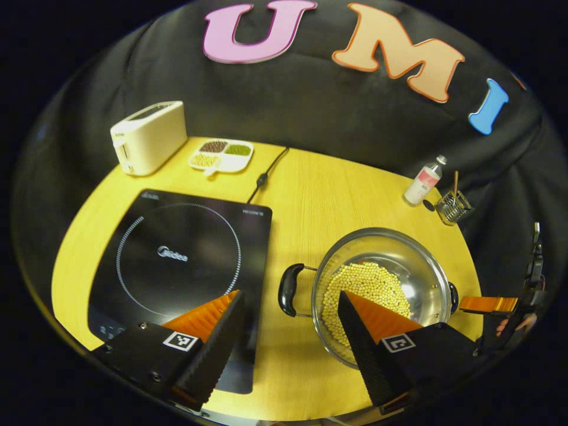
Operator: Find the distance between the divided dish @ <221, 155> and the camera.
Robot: roughly 18.1 inches
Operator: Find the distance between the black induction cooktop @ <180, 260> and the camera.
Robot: roughly 8.8 inches
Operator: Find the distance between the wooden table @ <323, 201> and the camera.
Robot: roughly 16.5 inches
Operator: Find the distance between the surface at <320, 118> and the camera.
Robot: roughly 17.4 inches
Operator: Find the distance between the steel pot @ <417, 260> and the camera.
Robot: roughly 10.6 inches
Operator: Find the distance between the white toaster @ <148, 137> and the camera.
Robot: roughly 12.6 inches
